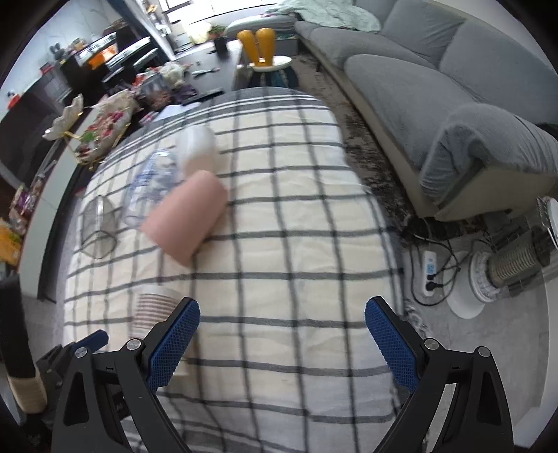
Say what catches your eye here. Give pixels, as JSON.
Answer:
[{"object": "grey sofa", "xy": [436, 70]}]

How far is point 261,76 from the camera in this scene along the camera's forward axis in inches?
44.15

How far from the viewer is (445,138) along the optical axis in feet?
1.035

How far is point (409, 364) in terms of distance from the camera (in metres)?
0.061

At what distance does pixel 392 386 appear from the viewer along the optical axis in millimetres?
174

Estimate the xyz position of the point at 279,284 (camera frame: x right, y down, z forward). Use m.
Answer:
(-0.003, 0.050, 0.241)

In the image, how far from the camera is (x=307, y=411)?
177 mm

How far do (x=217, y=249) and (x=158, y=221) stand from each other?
0.084m

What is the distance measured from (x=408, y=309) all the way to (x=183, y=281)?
282mm

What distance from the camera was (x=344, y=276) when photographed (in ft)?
0.772

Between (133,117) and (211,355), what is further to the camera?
(133,117)

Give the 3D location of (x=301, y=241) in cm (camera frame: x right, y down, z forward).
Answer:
(2.3, 0.2, 25.8)

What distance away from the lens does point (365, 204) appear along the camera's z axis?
26.8 centimetres

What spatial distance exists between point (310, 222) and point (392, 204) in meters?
0.699

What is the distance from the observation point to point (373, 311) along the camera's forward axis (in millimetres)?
101

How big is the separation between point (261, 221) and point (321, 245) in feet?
0.271

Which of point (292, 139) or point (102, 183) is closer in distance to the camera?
point (292, 139)

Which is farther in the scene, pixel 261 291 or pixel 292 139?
pixel 292 139
